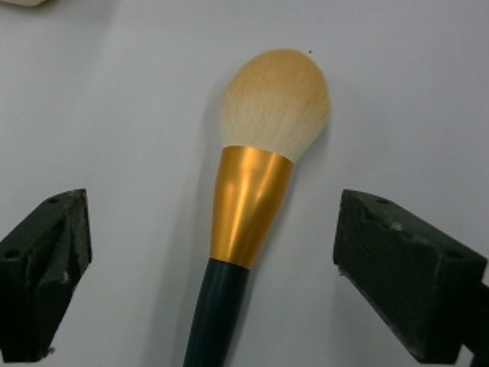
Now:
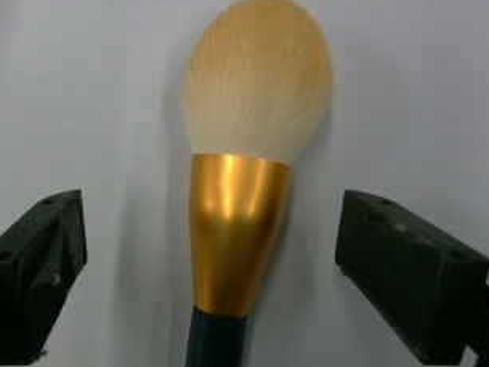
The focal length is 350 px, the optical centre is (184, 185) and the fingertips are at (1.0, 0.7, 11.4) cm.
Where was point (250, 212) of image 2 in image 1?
[260, 191]
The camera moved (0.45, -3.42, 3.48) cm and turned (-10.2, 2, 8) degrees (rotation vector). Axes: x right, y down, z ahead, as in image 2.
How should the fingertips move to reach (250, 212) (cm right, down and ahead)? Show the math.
Match in image 1: (260, 191)
Lens distortion: small
With the camera's turn undone = (260, 191) rotated by (10.2, -2, -8) degrees = (244, 119)
Parallax in y = 119 - 212 = -93 px
Pixels from centre = 119 - 185 = -66 px
Depth = (focal length * move down - pixels from centre * move ahead) / parallax = (350 * (-3.42) - (-66) * 3.48) / (-93) = (-1197 - (-229.68)) / (-93) = -967.32 / (-93) = 10.4 cm
Right of the camera = (x - centre x) * depth / focal length = (250 - 184) * 10.4 / 350 = 2.0 cm
Down from the camera = (y - centre y) * depth / focal length = (212 - 185) * 10.4 / 350 = 0.8 cm
From the fingertips = (right, down, depth) - fingertips = (2.0, 0.8, 10.4) - (1.0, 0.7, 11.4) = (1.0, 0.1, -1.0) cm
Between the fingers? yes
